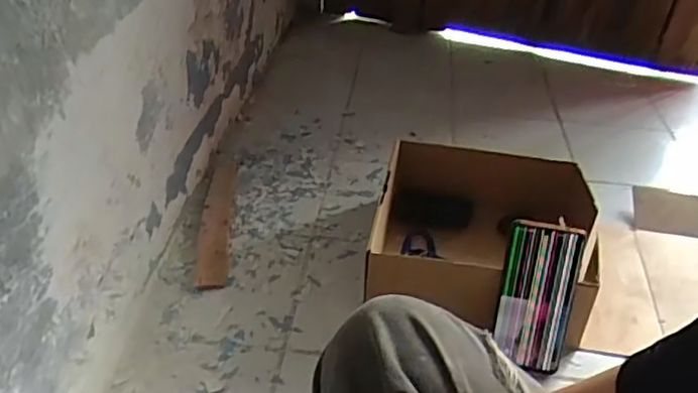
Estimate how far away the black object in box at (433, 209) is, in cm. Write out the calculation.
Endpoints: (393, 203), (472, 217)
Real size ≈ 11.7 cm
Size in pixels = sqrt((472 - 393)^2 + (217 - 203)^2) = 80 px
Focal length ≈ 610 px
Distance = focal length * real size / size in pixels = 610 * 11.7 / 80 = 89.2 cm
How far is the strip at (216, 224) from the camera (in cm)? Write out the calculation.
Endpoints: (223, 161), (212, 289)
Real size ≈ 18.6 cm
Size in pixels = sqrt((223 - 212)^2 + (289 - 161)^2) = 128 px
Distance = focal length * real size / size in pixels = 610 * 18.6 / 128 = 88.6 cm
